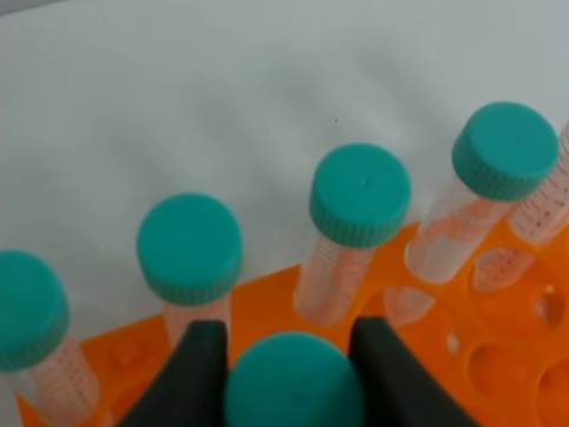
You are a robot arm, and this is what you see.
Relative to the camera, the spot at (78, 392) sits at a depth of 15.8cm.
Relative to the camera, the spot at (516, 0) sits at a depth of 32.9cm.
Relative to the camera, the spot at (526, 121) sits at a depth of 15.9cm.
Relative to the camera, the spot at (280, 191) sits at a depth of 27.0cm.
